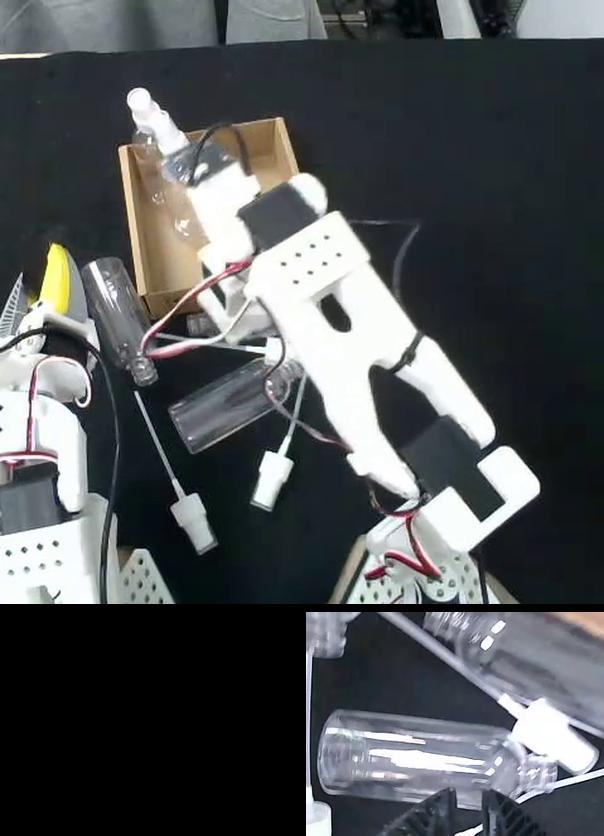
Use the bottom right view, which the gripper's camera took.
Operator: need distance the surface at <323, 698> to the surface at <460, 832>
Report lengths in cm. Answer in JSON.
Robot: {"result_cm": 10.8}
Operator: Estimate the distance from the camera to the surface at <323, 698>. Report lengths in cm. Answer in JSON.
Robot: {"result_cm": 21.8}
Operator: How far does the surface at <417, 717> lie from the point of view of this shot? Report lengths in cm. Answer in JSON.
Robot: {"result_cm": 21.1}
